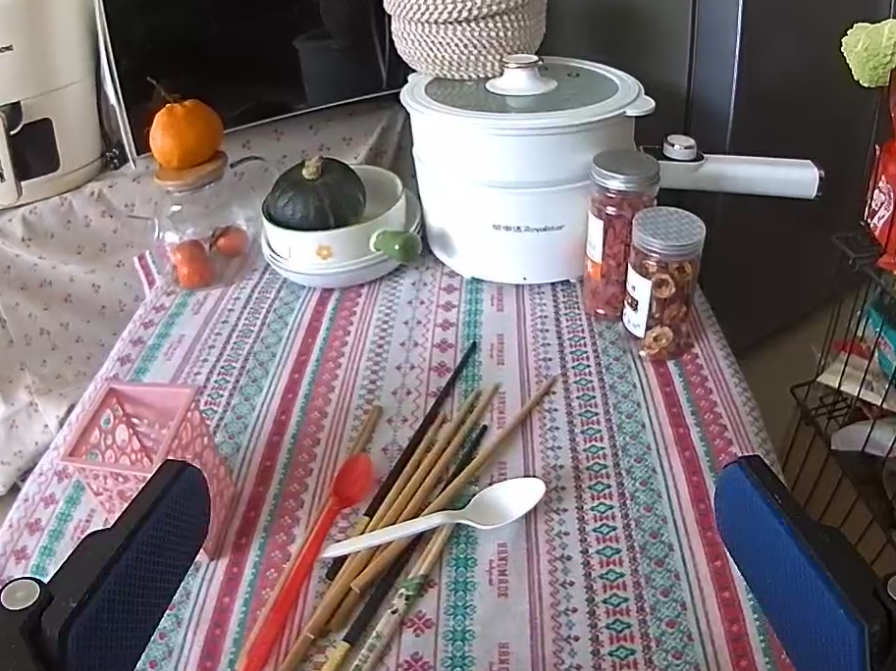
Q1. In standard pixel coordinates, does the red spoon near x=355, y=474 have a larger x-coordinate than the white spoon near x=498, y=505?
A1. no

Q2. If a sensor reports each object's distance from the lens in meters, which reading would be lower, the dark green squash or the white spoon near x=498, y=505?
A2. the white spoon

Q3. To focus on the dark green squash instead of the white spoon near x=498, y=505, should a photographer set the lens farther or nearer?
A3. farther

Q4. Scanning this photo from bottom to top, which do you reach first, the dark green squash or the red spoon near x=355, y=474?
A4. the red spoon

